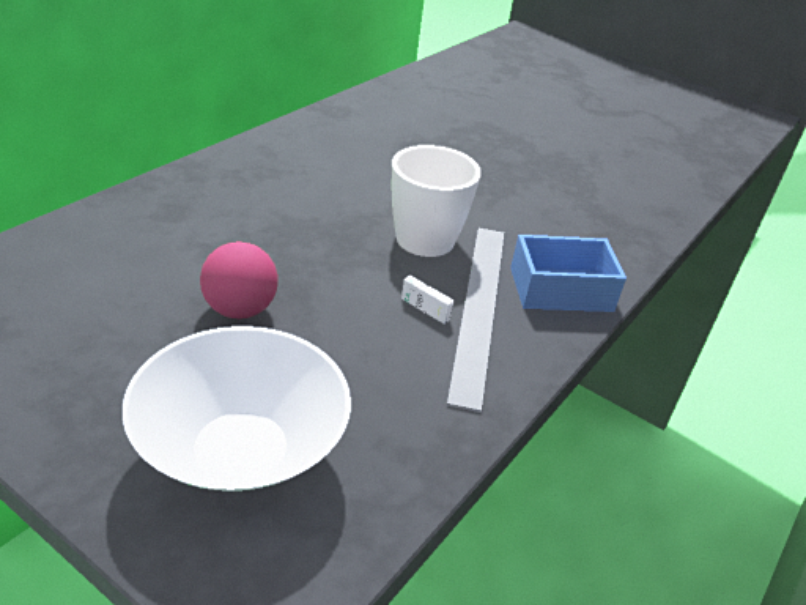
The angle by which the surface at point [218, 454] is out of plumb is 90 deg.
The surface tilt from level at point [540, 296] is 90 deg.
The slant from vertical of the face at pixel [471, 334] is 90 deg.
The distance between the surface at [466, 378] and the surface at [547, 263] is 19.5 cm.
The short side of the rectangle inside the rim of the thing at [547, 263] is 5.7 cm.
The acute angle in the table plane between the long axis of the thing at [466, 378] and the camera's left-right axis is 80 deg.
